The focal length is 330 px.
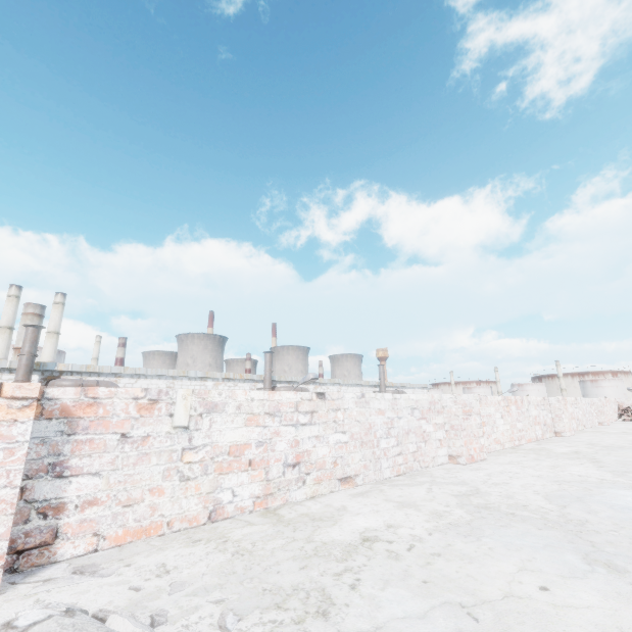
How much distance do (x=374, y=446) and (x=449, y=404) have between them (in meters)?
1.42

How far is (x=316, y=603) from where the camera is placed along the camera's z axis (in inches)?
45.2

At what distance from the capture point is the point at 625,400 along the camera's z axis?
12.5 m

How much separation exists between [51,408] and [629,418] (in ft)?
54.3

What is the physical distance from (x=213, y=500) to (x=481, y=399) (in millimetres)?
4164

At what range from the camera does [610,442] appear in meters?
5.54

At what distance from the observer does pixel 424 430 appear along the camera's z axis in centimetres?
369

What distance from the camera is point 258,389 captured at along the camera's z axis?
24.1 metres

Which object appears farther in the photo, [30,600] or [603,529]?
[603,529]

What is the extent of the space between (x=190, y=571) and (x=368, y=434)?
1.96 meters

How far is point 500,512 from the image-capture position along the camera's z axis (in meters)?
2.09

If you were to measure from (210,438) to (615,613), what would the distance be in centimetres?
197

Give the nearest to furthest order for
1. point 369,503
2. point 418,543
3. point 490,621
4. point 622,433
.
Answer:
point 490,621, point 418,543, point 369,503, point 622,433

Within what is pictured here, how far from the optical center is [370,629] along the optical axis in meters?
1.01

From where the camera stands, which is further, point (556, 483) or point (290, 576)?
point (556, 483)

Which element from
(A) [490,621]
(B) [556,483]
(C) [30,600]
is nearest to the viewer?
(A) [490,621]

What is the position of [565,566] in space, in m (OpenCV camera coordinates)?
(1.06, 1.07, 1.37)

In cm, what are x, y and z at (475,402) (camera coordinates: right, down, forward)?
(207, 115, 423)

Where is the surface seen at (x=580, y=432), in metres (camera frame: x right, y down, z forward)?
(6.17, 2.76, 7.57)

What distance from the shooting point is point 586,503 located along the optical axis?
2.22 meters

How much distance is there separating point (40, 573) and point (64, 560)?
13 centimetres

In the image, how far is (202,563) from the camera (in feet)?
4.85

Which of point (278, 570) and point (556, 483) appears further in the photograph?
point (556, 483)
